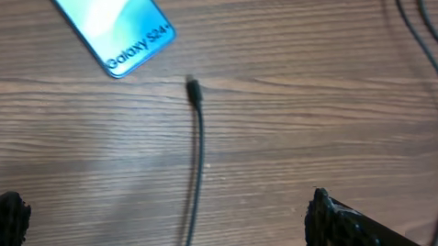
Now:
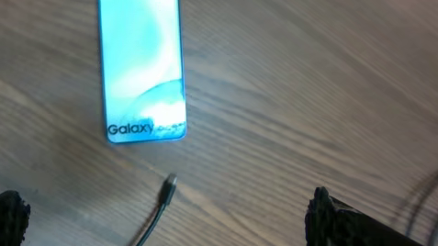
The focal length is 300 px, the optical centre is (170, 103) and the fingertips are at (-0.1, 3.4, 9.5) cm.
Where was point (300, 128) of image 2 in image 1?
out of view
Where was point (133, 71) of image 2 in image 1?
[95, 5]
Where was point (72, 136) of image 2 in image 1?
[79, 92]
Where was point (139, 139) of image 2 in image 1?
[140, 60]
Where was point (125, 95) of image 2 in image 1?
[102, 29]
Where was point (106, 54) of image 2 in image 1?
[64, 5]
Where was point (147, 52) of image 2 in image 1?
out of view
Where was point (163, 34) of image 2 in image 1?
out of view
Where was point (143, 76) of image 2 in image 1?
[107, 4]
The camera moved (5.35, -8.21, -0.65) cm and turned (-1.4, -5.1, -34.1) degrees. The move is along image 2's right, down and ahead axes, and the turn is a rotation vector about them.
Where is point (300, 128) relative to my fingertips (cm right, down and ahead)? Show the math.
Same point in image 1: out of view, so can't triangulate
Estimated depth ≈ 32.1 cm
Right of the camera = (x − centre x) × depth / focal length = (300 − 170) × 32.1 / 300 = 13.9 cm
Down from the camera = (y − centre y) × depth / focal length = (128 − 103) × 32.1 / 300 = 2.7 cm
From the fingertips = (right, down, depth) − fingertips = (13.9, 2.7, 32.1) − (-0.1, 3.4, 9.5) = (14.0, -0.7, 22.6) cm
Between the fingers? no
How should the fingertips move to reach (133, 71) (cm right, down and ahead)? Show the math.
Same point in image 1: (95, 5)
Lens distortion: small
Corrected for the turn = (95, 5) rotated by (1.4, 5.1, 34.1) degrees = (190, -19)
Disparity in y = -19 − 71 = -90 px
Pixels from centre = -19 − 103 = -122 px
Depth = (focal length × move down − pixels from centre × move ahead) / disparity = (300 × (-8.21) − (-122) × (-0.65)) / (-90) = (-2463 − 79.3) / (-90) = -2542.3 / (-90) = 28.2 cm
Right of the camera = (x − centre x) × depth / focal length = (133 − 170) × 28.2 / 300 = -3.5 cm
Down from the camera = (y − centre y) × depth / focal length = (71 − 103) × 28.2 / 300 = -3.0 cm
From the fingertips = (right, down, depth) − fingertips = (-3.5, -3.0, 28.2) − (-0.1, 3.4, 9.5) = (-3.4, -6.4, 18.7) cm
Between the fingers? no
